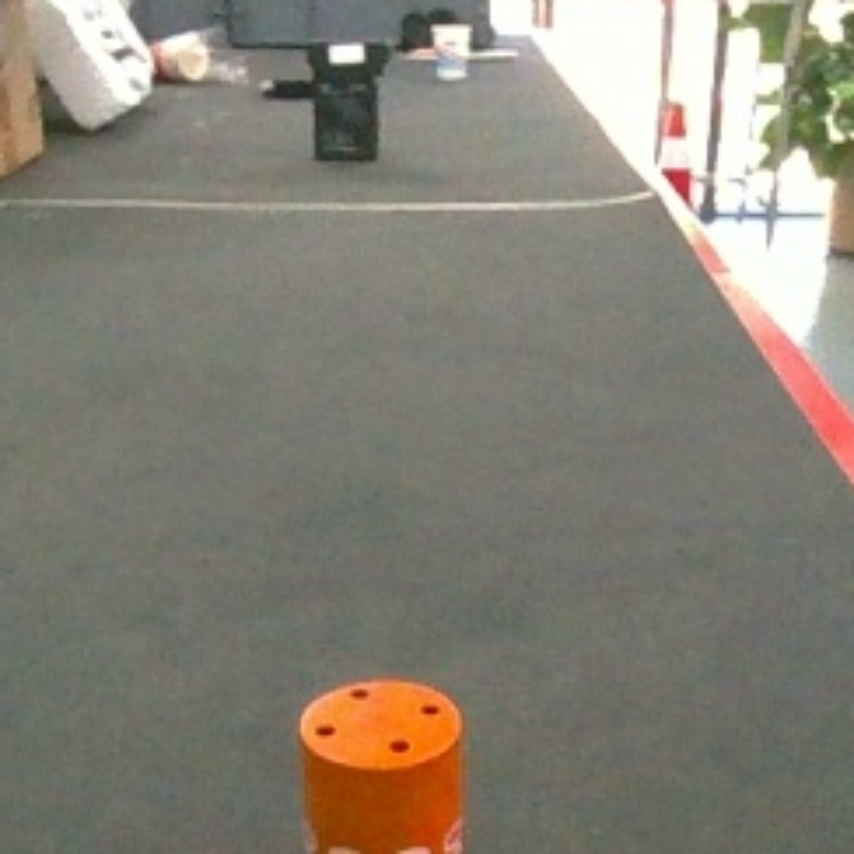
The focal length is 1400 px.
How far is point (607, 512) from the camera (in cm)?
72.6
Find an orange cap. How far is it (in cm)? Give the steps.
Position in the image: (386, 831)
Opposite edges: (309, 833), (463, 833)
Apparent size = 463 - 309 = 154 px
True size: about 4.2 cm
Depth = focal length * true size / apparent size = 1400 * 4.2 / 154 = 38.2 cm
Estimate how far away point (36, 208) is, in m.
1.422
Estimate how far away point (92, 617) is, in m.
0.617
